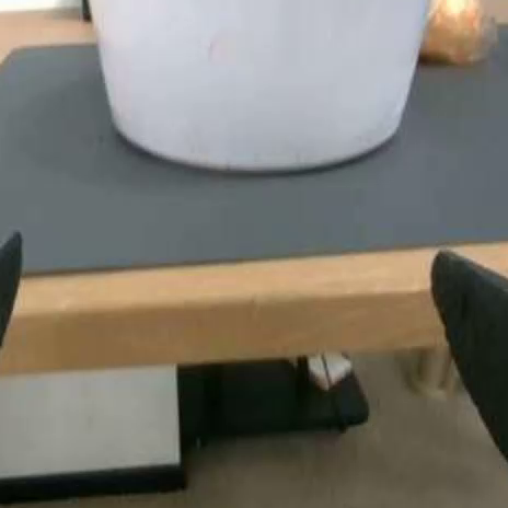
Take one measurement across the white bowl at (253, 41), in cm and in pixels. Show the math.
Actual span ≈ 18.7 cm
Endpoints: (97, 41), (420, 41)
Apparent span = 420 - 97 = 323 px
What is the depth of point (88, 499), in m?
1.158
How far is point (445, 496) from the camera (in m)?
1.137
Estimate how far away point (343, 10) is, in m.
0.269
